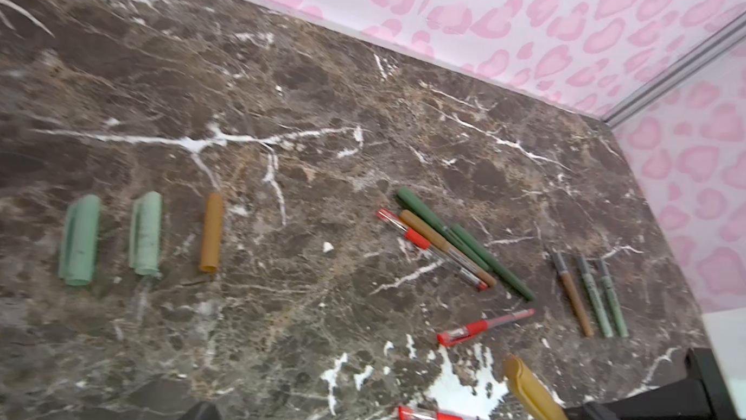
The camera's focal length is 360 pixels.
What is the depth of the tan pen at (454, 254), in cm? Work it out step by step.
Physical span: about 13.7 cm
Endpoints: (401, 211), (494, 286)
Span in pixels = sqrt((494 - 401)^2 + (286 - 211)^2) = 119 px
Depth = focal length * physical span / span in pixels = 360 * 13.7 / 119 = 41.4 cm
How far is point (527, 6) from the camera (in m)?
0.565
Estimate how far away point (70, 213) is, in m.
0.247
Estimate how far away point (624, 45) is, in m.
0.683
